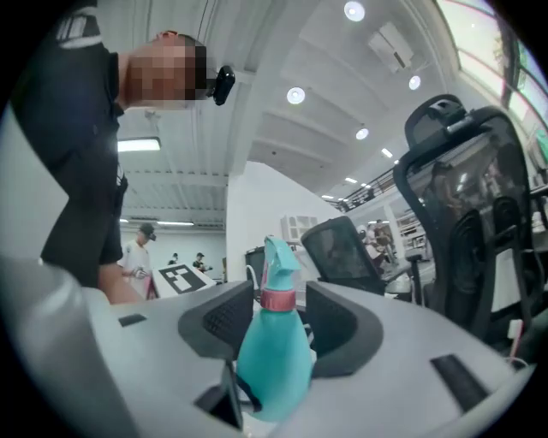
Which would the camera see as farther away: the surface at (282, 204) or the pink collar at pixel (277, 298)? The surface at (282, 204) is further away.
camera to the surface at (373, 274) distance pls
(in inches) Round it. It's about 19 inches away.
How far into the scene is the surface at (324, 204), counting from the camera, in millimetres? Maybe 4101 millimetres.
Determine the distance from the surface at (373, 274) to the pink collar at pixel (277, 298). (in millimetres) Roughly 613 millimetres in a straight line.
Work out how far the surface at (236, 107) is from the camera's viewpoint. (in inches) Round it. Close to 50 inches.
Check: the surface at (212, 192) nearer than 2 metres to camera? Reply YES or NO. NO.
